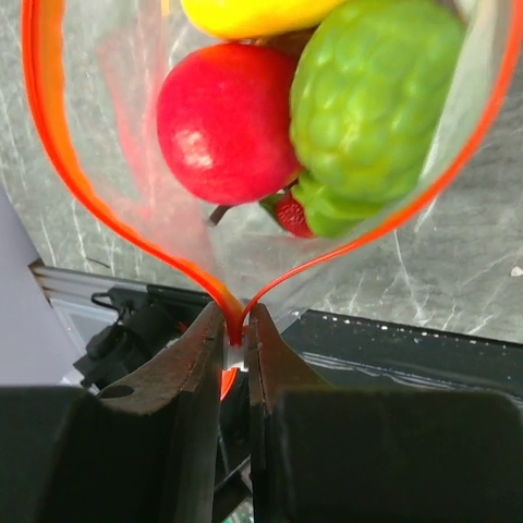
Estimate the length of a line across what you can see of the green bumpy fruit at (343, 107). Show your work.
True size ~ 5.5 cm
Endpoints: (291, 91), (432, 135)
Apparent size = sqrt((432 - 291)**2 + (135 - 91)**2) = 148 px
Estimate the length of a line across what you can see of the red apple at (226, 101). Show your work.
True size ~ 6.8 cm
Endpoints: (224, 44), (230, 204)
Apparent size = sqrt((230 - 224)**2 + (204 - 44)**2) = 160 px
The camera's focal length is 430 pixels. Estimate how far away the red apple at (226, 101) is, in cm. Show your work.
Distance from the camera = focal length * true size / apparent size = 430 * 6.8 / 160 = 18.3 cm
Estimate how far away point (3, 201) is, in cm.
68.9
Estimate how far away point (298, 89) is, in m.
0.164
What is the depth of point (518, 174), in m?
0.294
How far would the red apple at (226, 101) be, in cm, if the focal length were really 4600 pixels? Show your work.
Distance from the camera = focal length * true size / apparent size = 4600 * 6.8 / 160 = 195.5 cm
